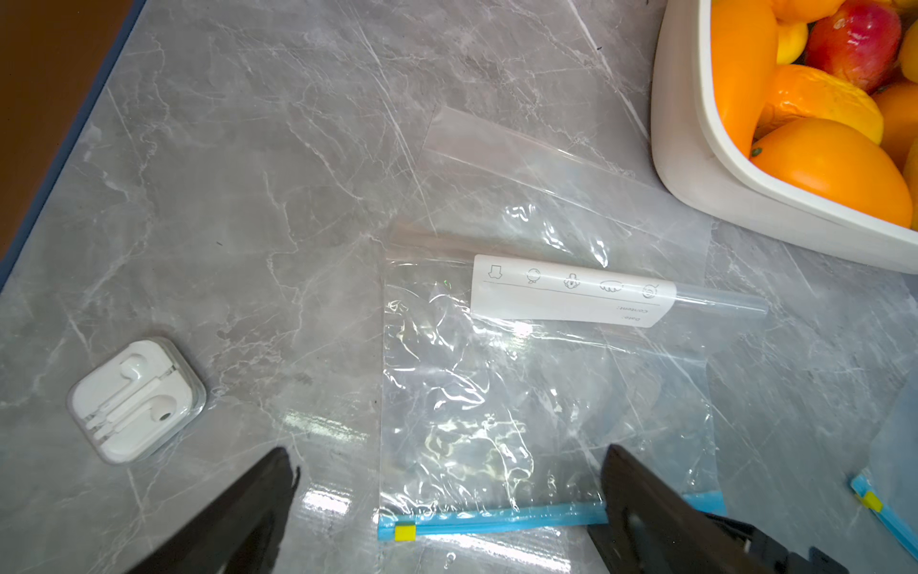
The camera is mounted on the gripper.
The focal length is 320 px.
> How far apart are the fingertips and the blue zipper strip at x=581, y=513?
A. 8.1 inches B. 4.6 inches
A. 8.1 inches
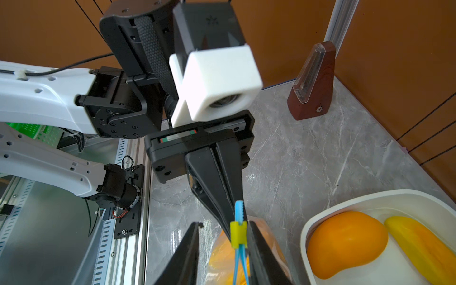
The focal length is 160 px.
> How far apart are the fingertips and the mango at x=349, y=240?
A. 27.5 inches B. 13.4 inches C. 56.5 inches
B. 13.4 inches
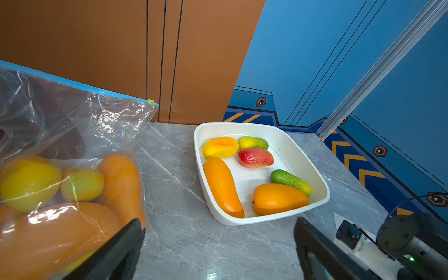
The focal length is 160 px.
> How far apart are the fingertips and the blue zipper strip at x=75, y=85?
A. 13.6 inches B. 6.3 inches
A. 13.6 inches
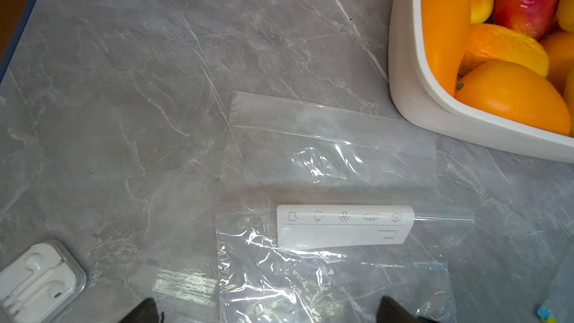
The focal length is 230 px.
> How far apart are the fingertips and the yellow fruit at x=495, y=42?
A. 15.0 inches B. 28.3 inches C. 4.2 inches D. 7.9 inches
A. 15.0 inches
